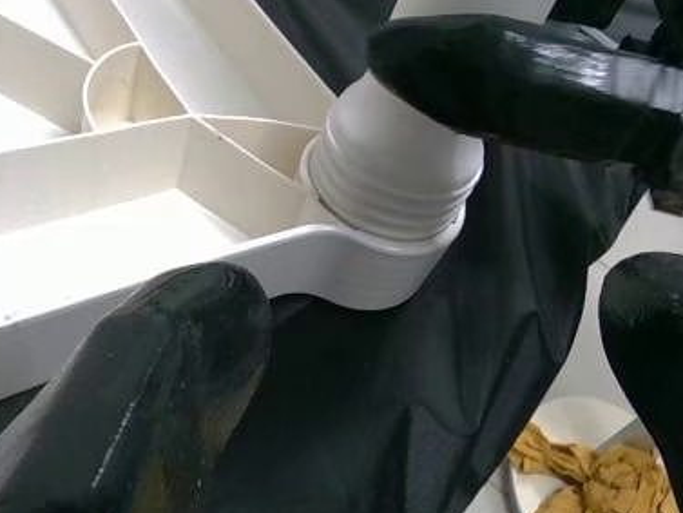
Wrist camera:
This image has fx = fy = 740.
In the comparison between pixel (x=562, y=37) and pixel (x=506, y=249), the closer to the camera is pixel (x=562, y=37).
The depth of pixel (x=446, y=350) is 270 mm.
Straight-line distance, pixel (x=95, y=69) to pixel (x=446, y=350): 154 mm.
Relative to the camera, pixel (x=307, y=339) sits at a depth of 246 mm.
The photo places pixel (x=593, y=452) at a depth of 983 mm.
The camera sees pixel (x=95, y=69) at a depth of 234 mm.
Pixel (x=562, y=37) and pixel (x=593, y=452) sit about 918 mm from each other.
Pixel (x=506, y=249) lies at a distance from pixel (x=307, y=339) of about 108 mm.
